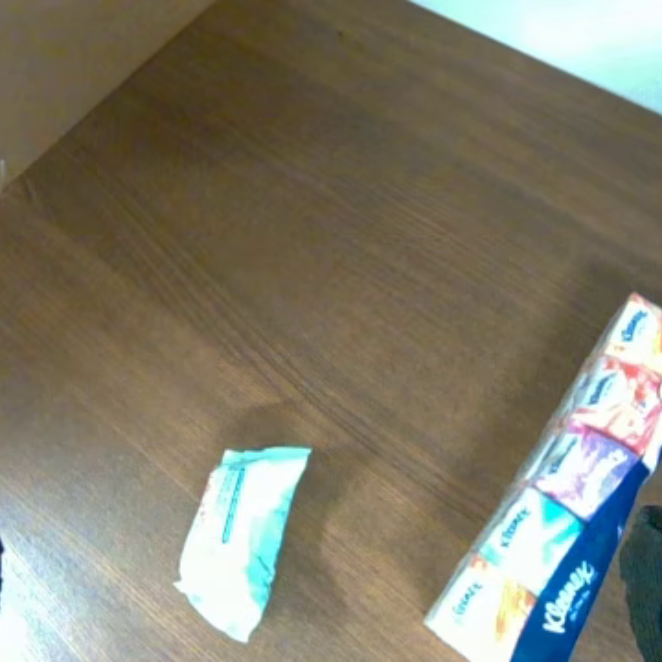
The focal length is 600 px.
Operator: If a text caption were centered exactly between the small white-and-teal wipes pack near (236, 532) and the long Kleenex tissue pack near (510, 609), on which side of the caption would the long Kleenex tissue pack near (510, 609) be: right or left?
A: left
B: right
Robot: B: right
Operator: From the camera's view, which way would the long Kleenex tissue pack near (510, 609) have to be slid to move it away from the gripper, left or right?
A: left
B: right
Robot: B: right
